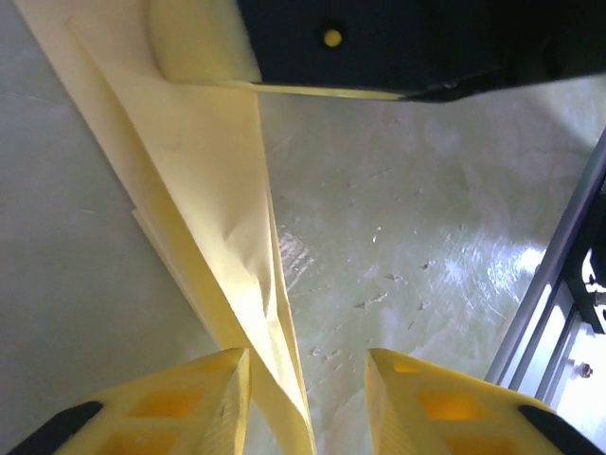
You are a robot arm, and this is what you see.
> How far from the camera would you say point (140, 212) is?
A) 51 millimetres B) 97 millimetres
B
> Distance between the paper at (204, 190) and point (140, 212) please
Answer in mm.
18 millimetres
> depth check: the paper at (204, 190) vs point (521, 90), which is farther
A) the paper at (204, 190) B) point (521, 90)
B
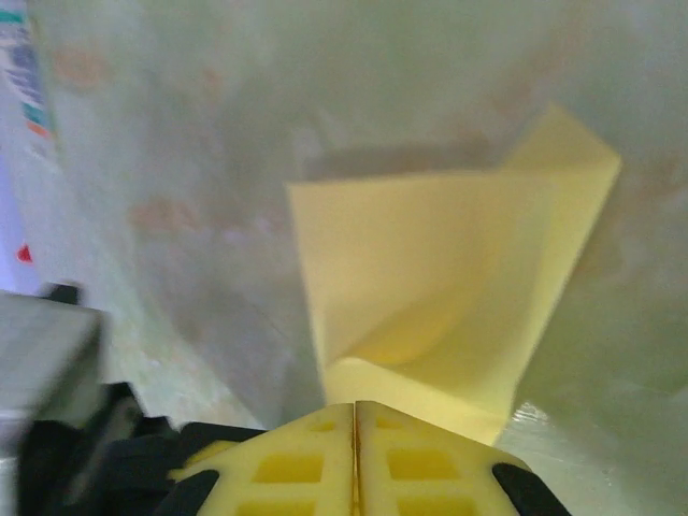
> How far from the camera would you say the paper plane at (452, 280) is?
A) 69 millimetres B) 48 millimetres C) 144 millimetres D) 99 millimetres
D
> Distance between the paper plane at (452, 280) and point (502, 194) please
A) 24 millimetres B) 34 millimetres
A
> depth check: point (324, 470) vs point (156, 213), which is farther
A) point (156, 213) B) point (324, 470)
A
